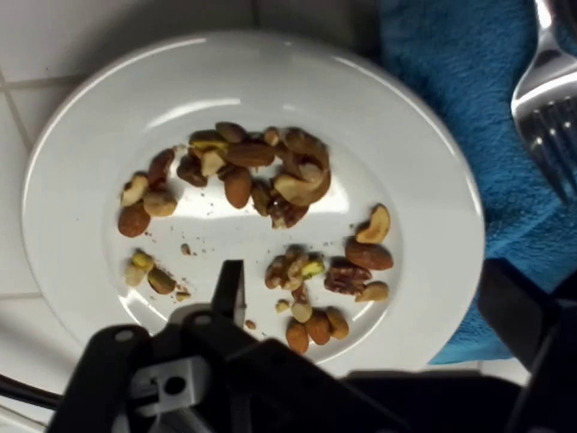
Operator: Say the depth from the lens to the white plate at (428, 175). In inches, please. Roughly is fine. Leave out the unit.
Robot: 7
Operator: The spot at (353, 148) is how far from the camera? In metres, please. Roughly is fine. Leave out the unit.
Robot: 0.18
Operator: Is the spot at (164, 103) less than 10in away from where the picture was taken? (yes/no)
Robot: yes
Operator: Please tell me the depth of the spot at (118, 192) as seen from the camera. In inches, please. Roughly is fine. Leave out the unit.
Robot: 8
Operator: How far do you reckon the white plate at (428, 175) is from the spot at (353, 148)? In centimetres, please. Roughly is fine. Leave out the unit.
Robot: 3
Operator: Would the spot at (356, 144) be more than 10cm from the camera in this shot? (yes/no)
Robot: yes
